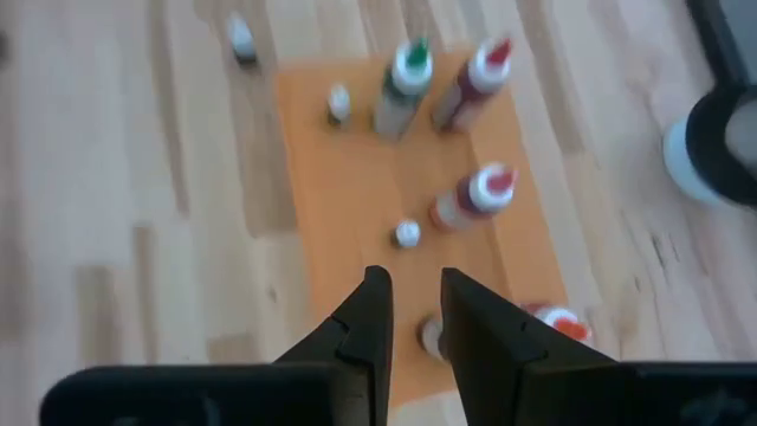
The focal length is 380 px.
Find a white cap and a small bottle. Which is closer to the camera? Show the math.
White cap: at (340, 95), depth: about 31.2 cm
Small bottle: at (479, 197), depth: about 26.2 cm
Comparison: 26.2 < 31.2
Closer: small bottle
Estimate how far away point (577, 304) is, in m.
0.36
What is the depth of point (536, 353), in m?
0.06
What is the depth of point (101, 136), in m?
0.32
